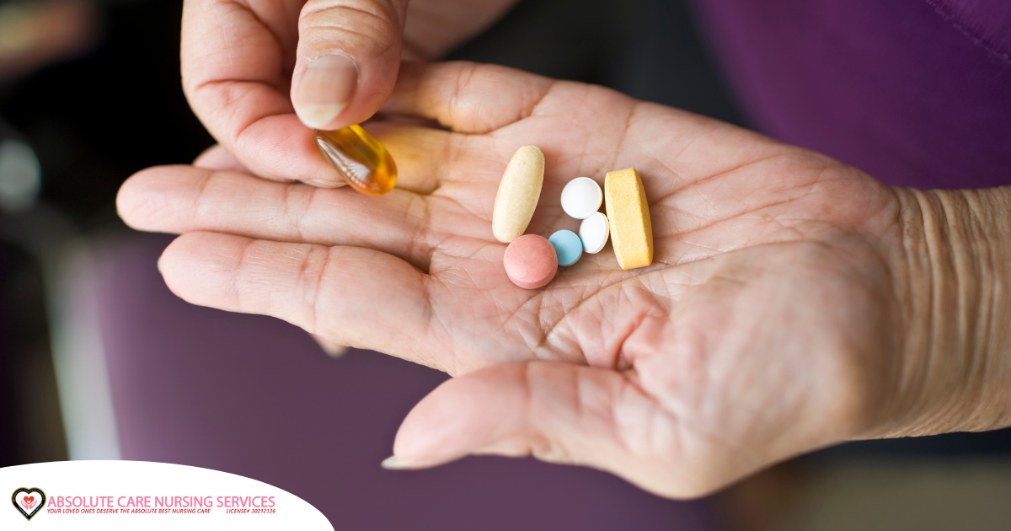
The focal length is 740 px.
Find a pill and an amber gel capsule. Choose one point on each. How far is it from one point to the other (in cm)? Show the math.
Pill: pixel (628, 218), depth ≈ 14.0 cm
Amber gel capsule: pixel (358, 158), depth ≈ 14.4 cm
Offset across the image ≈ 5.4 cm
Depth offset = 14.4 - 14.0 = 0.4 cm
Total distance = √(offset across the image² + depth offset²) = √(5.4² + 0.4²) = 5.4 cm
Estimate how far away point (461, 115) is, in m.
0.165
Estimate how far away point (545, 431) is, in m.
0.112
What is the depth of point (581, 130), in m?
0.159
